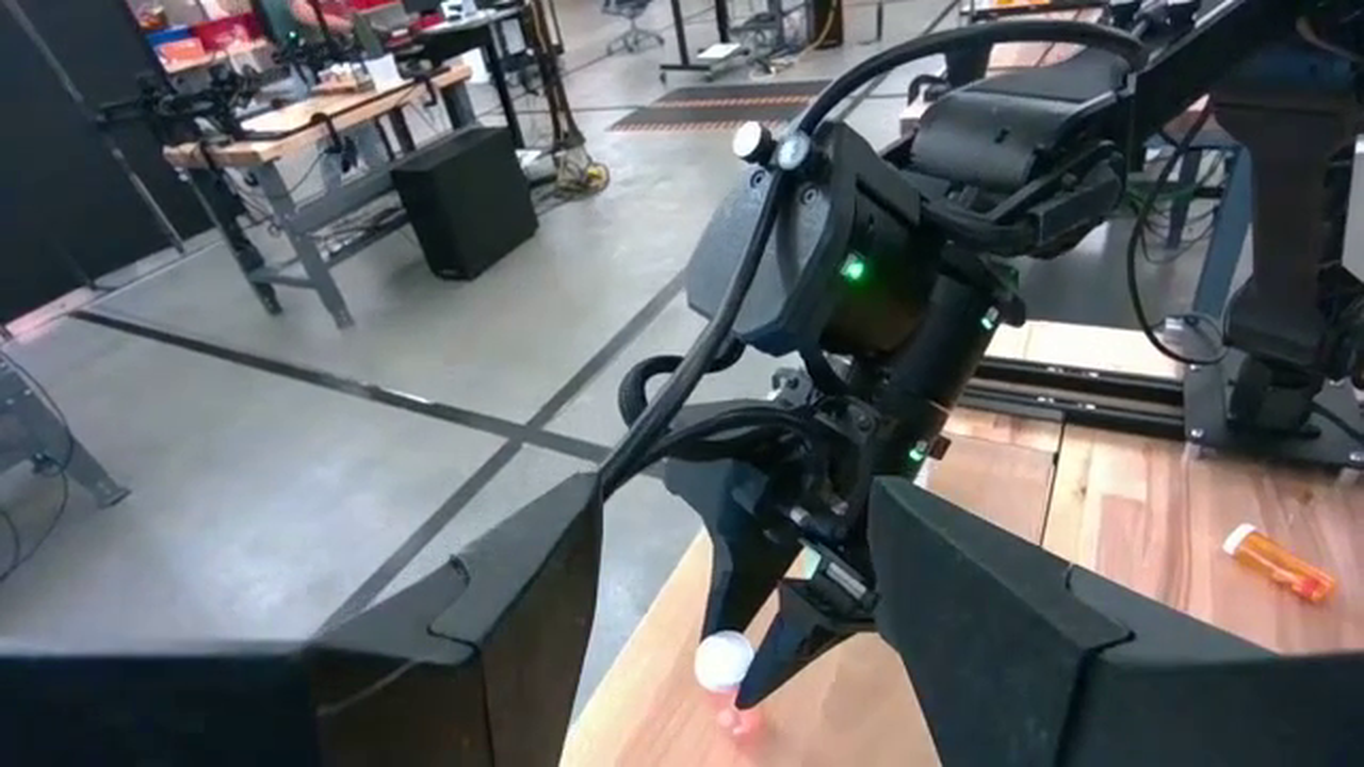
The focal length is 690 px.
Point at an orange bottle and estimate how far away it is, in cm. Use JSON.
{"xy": [1247, 544], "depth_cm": 51.8}
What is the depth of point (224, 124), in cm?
284.3
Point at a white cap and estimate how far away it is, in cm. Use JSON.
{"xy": [721, 663], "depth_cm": 30.5}
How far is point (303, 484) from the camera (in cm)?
222.9
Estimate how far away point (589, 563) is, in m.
0.091
